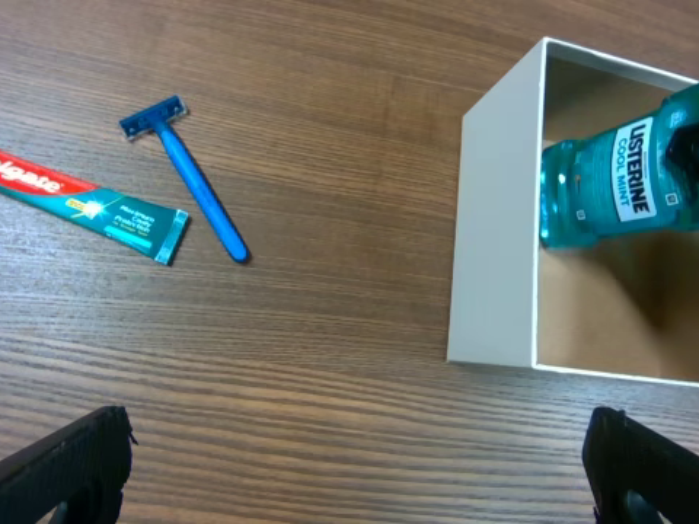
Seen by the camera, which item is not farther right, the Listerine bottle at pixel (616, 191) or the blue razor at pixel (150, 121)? the blue razor
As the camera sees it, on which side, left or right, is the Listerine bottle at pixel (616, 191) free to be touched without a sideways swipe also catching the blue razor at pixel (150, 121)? right
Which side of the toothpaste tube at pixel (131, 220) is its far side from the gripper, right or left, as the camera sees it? left
